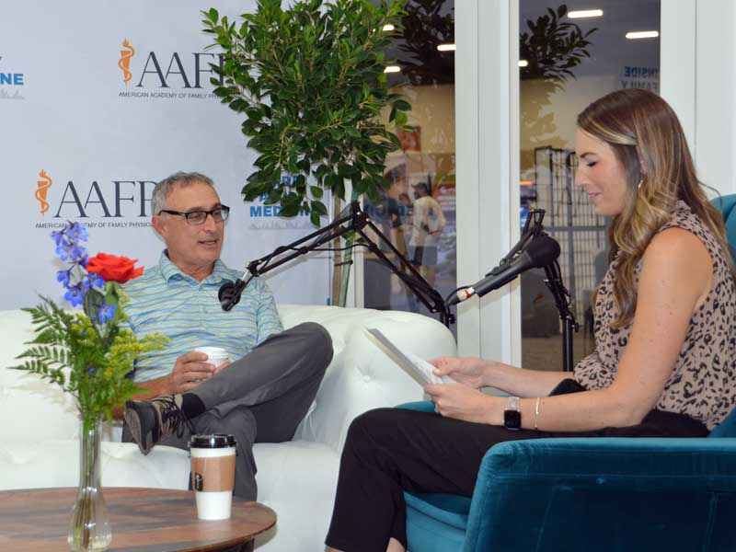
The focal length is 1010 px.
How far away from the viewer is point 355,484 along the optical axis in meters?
2.29

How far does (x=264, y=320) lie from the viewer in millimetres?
3480

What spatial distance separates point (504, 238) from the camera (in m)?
4.29

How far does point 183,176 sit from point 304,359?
0.93 metres

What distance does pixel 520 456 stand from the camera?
1.90m

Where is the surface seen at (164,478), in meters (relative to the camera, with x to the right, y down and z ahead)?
(-0.58, 0.58, 2.91)

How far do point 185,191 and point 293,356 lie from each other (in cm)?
84

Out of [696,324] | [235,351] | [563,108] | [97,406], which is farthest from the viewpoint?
[563,108]

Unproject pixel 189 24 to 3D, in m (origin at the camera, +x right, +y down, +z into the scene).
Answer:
(-0.81, -1.14, 4.58)

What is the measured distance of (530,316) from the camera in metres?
4.26

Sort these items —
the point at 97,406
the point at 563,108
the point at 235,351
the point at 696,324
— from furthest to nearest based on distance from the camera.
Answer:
the point at 563,108
the point at 235,351
the point at 696,324
the point at 97,406

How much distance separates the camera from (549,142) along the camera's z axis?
415 cm

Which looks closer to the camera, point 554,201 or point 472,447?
point 472,447

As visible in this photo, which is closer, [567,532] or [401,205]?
[567,532]

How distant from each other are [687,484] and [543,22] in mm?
2660

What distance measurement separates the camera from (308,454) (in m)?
3.06

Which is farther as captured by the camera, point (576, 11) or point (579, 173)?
point (576, 11)

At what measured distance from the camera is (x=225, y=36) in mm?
4012

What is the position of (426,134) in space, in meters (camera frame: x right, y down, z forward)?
(0.27, -0.65, 4.64)

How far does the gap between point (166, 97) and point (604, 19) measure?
76.0 inches

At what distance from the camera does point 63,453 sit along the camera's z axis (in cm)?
296

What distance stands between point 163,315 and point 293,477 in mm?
801

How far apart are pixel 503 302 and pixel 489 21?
1.19 meters
